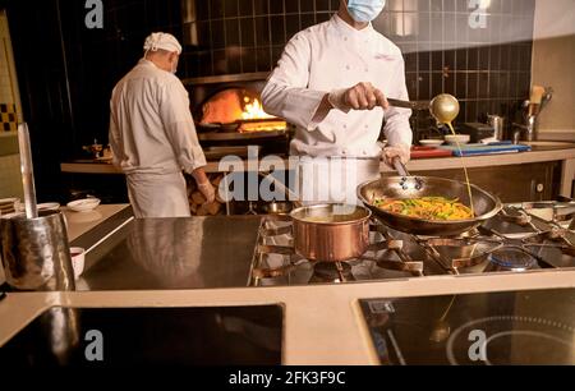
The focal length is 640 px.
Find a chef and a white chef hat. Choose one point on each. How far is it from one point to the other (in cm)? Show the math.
Chef: at (156, 133), depth ~ 349.8 cm
White chef hat: at (162, 42), depth ~ 351.6 cm
Offset across the image ~ 49.7 cm
Depth offset = 351.6 - 349.8 = 1.8 cm
Straight-line distance = sqrt(offset across the image**2 + depth offset**2) = sqrt(49.7**2 + 1.8**2) = 49.7 cm
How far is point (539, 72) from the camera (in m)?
4.747
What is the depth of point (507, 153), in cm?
392.1
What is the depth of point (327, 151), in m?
2.897
